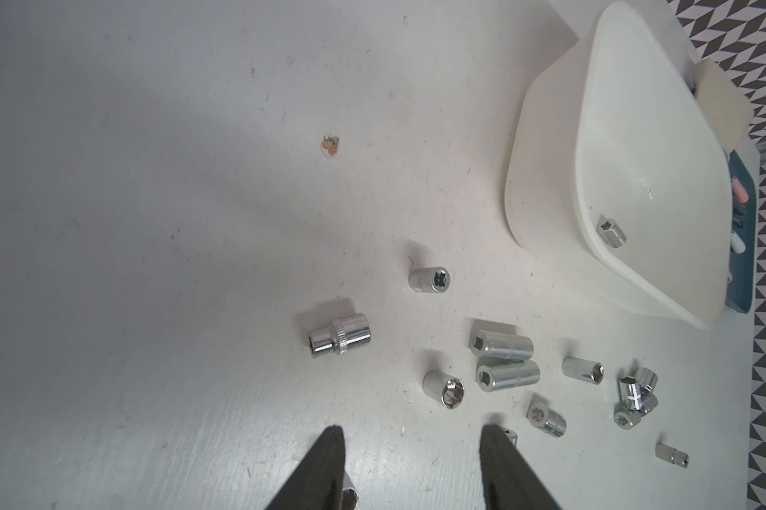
Query: To get my fingers lined up with the short socket at pixel (x=427, y=279), which way and how far do I move sideways? Answer in cm.
Result: Right 2.1 cm
Query: What is the distance between the camera and the short socket at pixel (x=427, y=279)? Answer in cm.
Result: Approximately 16.8 cm
Query: vertical gripper-frame offset to the short socket at pixel (x=427, y=279)? Answer in cm.
Result: Up 0.3 cm
